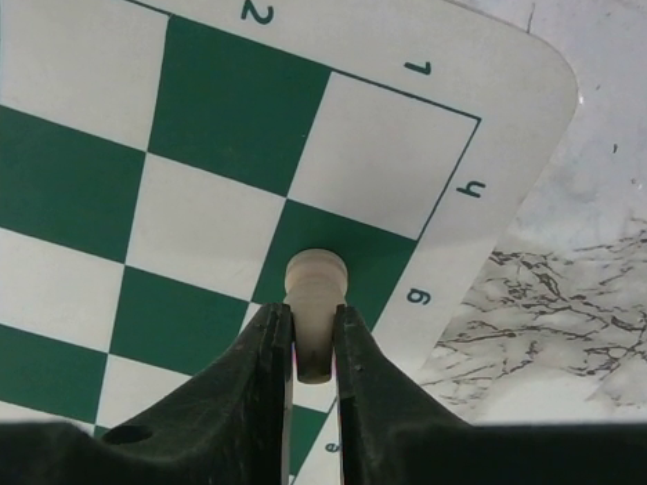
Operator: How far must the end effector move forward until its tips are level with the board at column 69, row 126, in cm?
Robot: 3.5 centimeters
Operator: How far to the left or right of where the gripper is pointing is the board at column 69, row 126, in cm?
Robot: left: 6.0 centimeters
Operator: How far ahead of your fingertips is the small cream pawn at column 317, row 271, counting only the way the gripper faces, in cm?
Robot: 1.4 centimeters
